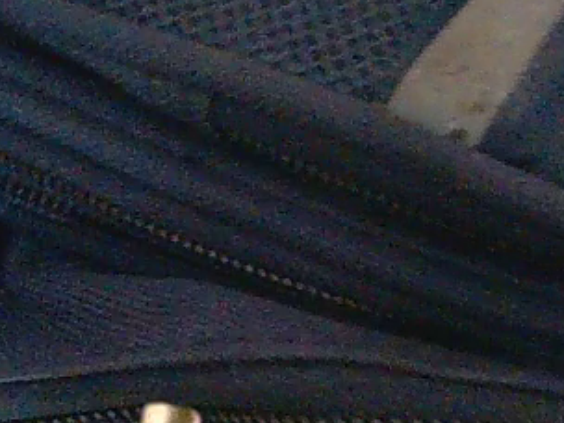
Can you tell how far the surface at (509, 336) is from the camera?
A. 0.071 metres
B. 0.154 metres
A
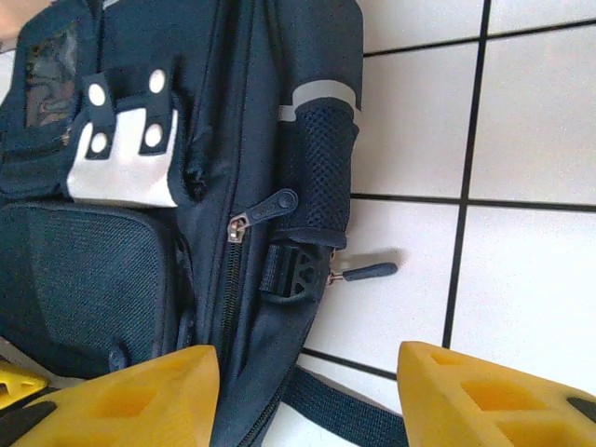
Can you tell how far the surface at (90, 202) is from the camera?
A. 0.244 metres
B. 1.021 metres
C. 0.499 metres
A
